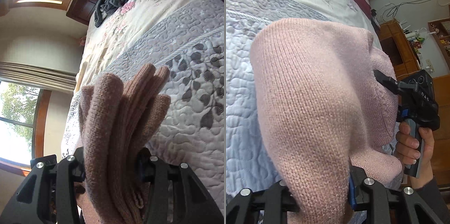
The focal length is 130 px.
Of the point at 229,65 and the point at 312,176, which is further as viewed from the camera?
the point at 229,65

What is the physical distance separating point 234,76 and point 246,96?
0.040 metres

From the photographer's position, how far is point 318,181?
0.237 feet

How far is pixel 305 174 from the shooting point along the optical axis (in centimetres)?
7.2

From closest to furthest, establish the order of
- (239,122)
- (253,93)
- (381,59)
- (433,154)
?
(239,122) < (253,93) < (381,59) < (433,154)

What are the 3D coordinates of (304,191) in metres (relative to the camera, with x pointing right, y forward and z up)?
(-0.019, 0.068, -0.047)

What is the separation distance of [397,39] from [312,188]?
225.9cm

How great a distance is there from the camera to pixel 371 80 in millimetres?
167

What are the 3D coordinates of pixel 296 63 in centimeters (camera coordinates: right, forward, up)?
(-2.8, 8.5, 3.4)

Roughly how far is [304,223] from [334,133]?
0.068 meters

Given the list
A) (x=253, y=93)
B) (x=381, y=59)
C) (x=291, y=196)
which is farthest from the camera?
(x=381, y=59)

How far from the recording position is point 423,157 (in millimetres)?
237

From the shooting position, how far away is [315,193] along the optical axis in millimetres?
68

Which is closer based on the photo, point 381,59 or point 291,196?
point 291,196

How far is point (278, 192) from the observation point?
0.199ft

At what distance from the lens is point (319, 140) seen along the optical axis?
79 millimetres

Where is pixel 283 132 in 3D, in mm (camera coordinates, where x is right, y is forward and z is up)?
(-34, 77, -12)

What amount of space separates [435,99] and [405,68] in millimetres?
597

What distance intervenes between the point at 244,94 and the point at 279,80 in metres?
0.136

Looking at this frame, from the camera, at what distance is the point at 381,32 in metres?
1.886

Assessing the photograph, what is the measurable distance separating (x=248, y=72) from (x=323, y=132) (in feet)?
0.627

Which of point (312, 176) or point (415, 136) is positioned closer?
point (312, 176)

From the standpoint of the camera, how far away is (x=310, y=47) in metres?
0.096
